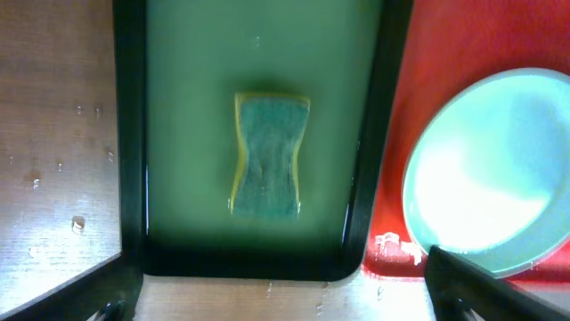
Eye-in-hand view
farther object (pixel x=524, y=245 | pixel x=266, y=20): pixel x=524, y=245
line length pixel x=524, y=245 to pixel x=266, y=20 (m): 0.323
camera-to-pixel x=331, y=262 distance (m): 0.263
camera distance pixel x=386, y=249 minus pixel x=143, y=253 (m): 0.043
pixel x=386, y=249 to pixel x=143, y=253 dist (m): 0.217
